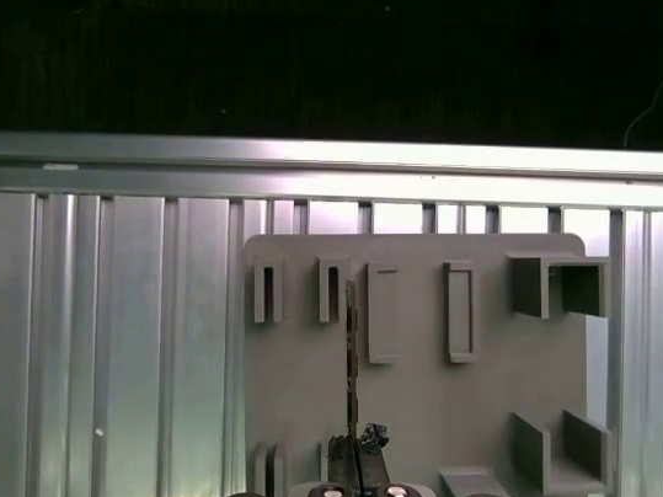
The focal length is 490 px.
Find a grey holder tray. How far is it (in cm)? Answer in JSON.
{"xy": [472, 333], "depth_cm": 28.1}
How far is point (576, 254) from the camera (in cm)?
29.7
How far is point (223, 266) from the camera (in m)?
0.30
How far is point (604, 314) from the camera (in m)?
0.26
